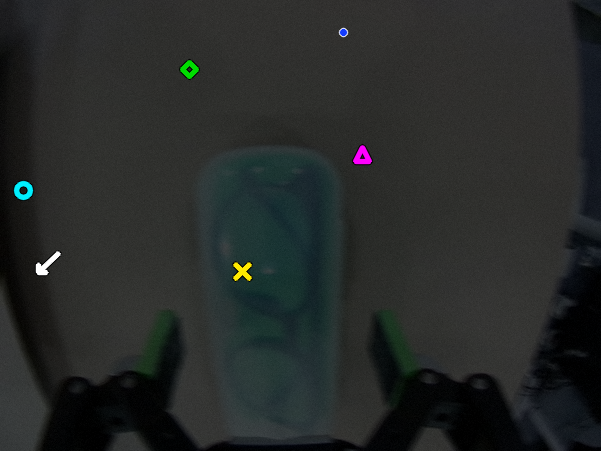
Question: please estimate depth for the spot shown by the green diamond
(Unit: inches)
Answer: roughly 5.6 inches

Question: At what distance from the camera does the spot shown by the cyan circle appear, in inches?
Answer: roughly 6.2 inches

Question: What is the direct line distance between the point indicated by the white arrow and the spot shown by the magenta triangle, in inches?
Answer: roughly 8.2 inches

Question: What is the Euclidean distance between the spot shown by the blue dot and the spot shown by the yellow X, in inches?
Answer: roughly 4.7 inches

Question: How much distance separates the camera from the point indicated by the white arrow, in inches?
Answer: roughly 6.8 inches

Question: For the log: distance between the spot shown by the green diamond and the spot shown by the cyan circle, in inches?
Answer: roughly 5.1 inches

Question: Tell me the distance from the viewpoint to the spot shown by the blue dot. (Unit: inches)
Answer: roughly 5.5 inches

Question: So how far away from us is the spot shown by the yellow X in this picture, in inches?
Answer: roughly 5.8 inches

